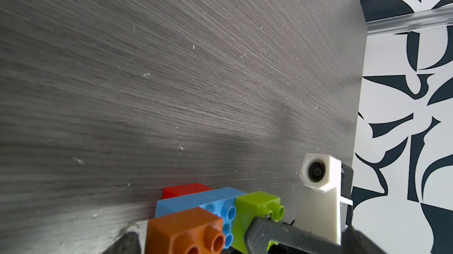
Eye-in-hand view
Query: Numbering them 1 and 2 from the right in this photo, which gets number 1, the lime-green brick at pixel (257, 204) or the orange lego brick at pixel (185, 237)?
Result: the lime-green brick
Query: If a grayscale depth render shows close things white and distant things black, which would be whiter, the longer blue brick at pixel (217, 200) or the orange lego brick at pixel (185, 237)?
Result: the orange lego brick
Query: Would the left-right distance between the orange lego brick at pixel (185, 237) and the lime-green brick at pixel (257, 204) start shrinking if the orange lego brick at pixel (185, 237) rolled toward the right of the picture?
Result: yes
